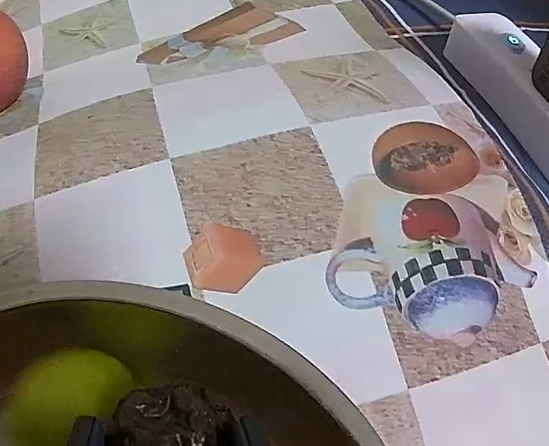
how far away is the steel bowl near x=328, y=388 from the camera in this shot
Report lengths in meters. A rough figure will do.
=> 0.14 meters
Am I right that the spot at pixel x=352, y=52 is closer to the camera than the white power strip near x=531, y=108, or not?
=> no
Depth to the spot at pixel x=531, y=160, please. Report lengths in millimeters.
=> 235 millimeters
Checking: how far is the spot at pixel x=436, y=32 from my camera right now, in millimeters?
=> 292 millimeters
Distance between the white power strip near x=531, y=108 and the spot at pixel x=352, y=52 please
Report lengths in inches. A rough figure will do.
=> 4 inches
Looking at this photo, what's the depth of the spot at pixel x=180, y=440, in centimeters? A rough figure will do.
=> 10 centimeters
